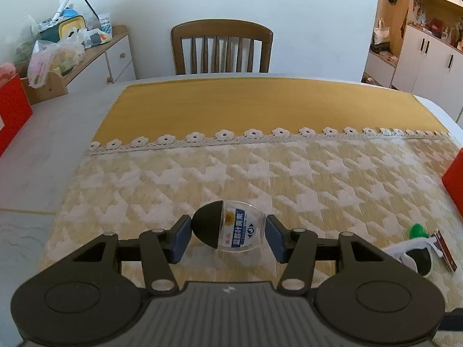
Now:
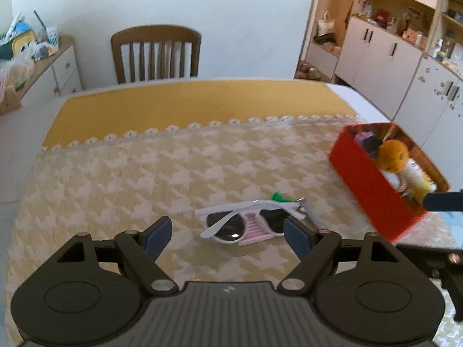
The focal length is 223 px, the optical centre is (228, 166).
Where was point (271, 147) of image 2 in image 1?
[395, 166]
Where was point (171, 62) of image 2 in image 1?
[238, 59]
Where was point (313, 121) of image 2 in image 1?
[420, 137]
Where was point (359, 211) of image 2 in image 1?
out of view
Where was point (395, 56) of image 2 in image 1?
[452, 68]
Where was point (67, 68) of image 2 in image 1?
[122, 59]
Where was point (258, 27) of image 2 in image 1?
[326, 30]
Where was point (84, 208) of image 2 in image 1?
hidden
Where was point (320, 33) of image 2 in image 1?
[376, 41]
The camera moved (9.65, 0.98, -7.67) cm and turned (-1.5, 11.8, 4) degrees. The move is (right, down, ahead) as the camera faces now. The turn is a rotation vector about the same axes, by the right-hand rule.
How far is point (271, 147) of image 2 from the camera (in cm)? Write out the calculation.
In image 1: (395, 166)
Lens distortion: too large to triangulate
Depth ~ 34.4 cm
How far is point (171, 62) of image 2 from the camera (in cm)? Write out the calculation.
In image 1: (238, 59)
Lens distortion: too large to triangulate
Depth ~ 95.0 cm
